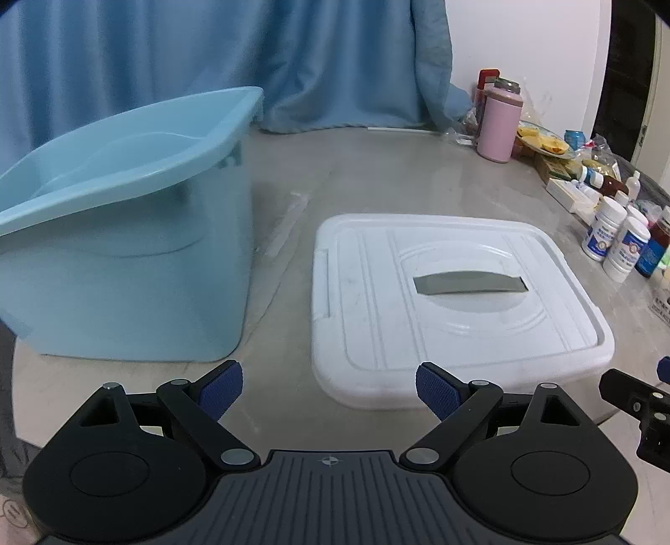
Prompt: The point at 287,319 to the point at 253,97, how far in inches? Leave out the unit.
Response: 7.3

Prompt: For this image, is the camera closer to the point at 416,273 or not, when compared with the point at 248,53? Write 1 for yes and 0 for no.
Response: 1

Prompt: Where along the depth axis is the point at 253,97, counting from the camera in inches? Leave out the unit.
Response: 8.1

Prompt: What depth does the camera see the point at 143,278 at in inches? Leave out the unit.
Response: 6.3

Prompt: Tell me how far it is between the point at 416,273 and the point at 143,278. I need it in inches. Leave out the unit.
Response: 9.2

Prompt: How far back from the lens is the point at 364,311 in inches? Leave out the unit.
Response: 10.2

Prompt: Do you think the point at 287,319 or the point at 569,234 is closer to the camera?
Response: point at 287,319

